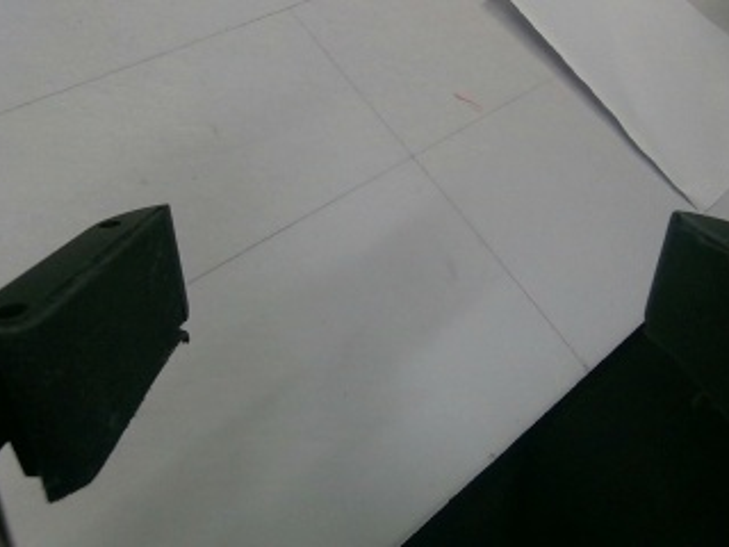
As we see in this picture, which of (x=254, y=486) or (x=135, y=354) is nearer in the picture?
(x=135, y=354)

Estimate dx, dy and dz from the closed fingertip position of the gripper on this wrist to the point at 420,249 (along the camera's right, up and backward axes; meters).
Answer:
(0.013, 0.004, -0.080)

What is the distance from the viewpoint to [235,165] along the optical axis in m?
0.19

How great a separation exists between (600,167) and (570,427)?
0.379 ft

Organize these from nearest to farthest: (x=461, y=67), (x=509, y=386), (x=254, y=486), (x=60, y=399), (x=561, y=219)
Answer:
1. (x=60, y=399)
2. (x=254, y=486)
3. (x=509, y=386)
4. (x=561, y=219)
5. (x=461, y=67)

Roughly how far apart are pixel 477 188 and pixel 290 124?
80 millimetres

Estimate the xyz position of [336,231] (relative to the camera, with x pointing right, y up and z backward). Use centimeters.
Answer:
(-1.0, 1.6, -18.5)

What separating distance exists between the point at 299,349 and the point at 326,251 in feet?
0.12

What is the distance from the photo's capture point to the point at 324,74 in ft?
0.70

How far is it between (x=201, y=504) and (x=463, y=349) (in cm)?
9.7

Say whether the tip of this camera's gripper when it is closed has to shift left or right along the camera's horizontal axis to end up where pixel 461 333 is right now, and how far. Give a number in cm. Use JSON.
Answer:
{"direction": "right", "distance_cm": 2.6}

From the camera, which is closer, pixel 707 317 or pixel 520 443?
pixel 707 317

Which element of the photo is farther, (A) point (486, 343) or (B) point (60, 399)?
(A) point (486, 343)

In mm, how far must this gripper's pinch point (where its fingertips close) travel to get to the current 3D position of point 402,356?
72

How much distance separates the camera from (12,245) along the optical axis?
166 mm

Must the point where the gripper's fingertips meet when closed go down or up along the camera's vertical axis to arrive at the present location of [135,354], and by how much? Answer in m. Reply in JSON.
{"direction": "down", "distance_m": 0.017}

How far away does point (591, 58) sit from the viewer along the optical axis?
9.32 inches

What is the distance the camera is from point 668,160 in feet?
0.73

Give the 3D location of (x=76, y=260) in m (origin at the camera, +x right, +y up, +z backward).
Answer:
(-0.040, 0.002, -0.070)

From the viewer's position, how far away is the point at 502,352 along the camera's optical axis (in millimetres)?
177

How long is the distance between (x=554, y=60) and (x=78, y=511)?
26.1 cm

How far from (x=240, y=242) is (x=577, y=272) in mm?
131

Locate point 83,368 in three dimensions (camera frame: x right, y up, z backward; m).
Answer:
(-0.036, -0.012, -0.065)

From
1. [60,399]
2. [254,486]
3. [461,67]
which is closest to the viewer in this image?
[60,399]

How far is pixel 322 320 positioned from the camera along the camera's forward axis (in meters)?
0.17

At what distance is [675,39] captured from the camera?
254 millimetres

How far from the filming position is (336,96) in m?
0.21
